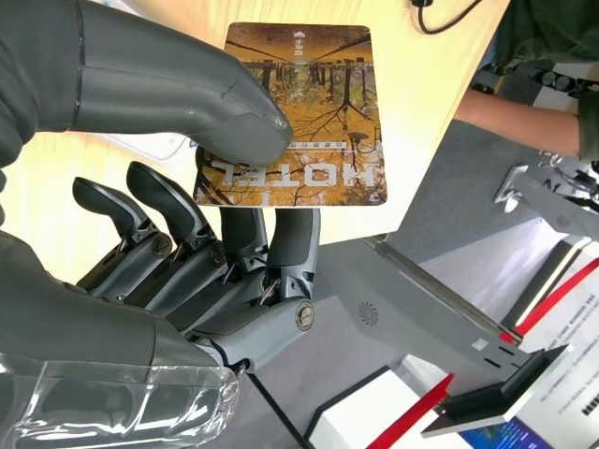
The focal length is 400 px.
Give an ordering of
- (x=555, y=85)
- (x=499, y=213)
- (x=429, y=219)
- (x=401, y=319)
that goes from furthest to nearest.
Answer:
1. (x=499, y=213)
2. (x=429, y=219)
3. (x=555, y=85)
4. (x=401, y=319)

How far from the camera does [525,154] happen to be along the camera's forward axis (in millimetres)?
3278

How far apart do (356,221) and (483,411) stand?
2.807ft

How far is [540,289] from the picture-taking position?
21.173ft

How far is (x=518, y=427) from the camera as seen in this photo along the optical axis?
23.032ft

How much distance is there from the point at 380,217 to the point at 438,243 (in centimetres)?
264.8

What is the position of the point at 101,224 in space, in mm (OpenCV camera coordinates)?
(-164, 0, 325)

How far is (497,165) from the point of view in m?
3.021

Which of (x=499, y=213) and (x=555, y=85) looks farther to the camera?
(x=499, y=213)

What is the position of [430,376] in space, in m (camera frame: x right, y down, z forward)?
(1.372, 1.594, 4.241)

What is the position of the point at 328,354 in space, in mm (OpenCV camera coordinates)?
(204, 944, 2925)

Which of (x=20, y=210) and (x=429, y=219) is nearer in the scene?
(x=20, y=210)

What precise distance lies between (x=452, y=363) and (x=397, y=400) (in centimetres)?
267.4

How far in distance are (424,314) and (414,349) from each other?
0.404 ft

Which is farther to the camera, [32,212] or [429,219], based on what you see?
[429,219]

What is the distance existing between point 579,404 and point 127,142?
319.48 inches

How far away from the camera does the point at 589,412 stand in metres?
6.323

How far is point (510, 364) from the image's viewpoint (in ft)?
4.056

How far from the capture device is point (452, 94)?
0.572 m

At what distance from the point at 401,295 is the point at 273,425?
203.5cm

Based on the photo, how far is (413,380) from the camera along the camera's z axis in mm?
4126

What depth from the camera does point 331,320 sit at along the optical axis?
2662 mm

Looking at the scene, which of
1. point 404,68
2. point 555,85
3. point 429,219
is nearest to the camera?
point 404,68
